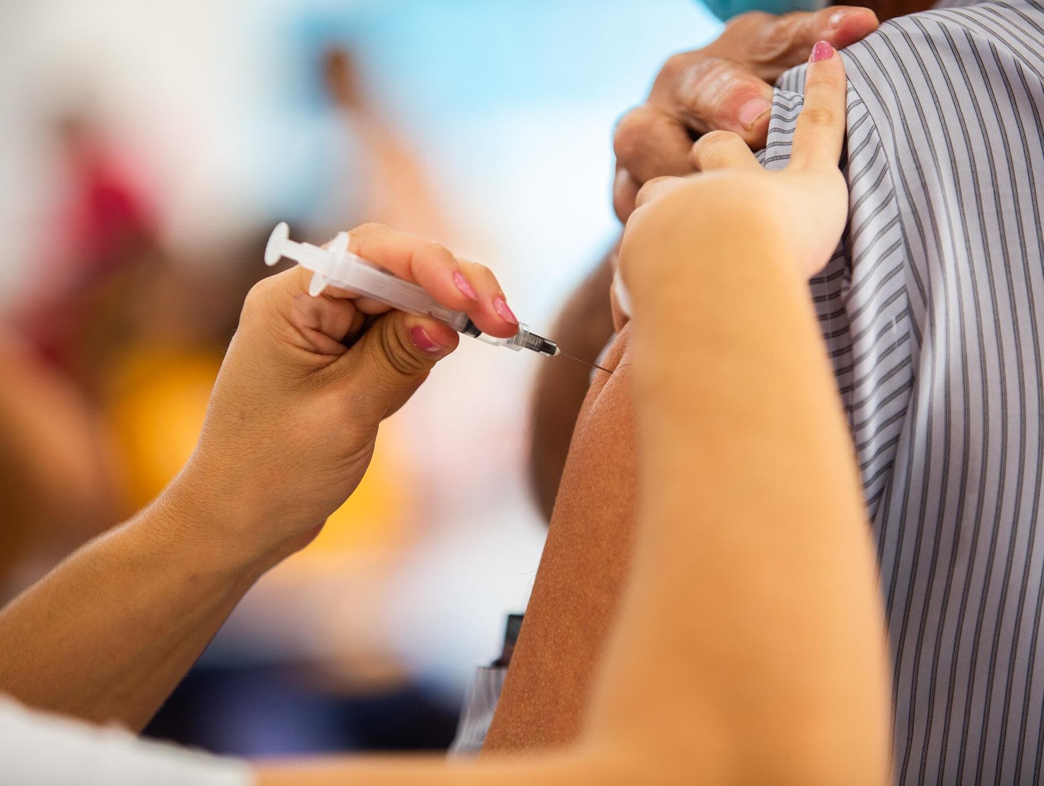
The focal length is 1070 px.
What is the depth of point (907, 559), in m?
0.329
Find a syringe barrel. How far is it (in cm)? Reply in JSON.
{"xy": [389, 289], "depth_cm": 34.8}
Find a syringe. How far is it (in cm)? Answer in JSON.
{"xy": [386, 287], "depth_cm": 34.8}
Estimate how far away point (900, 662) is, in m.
0.336
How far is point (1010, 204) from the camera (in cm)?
31.5
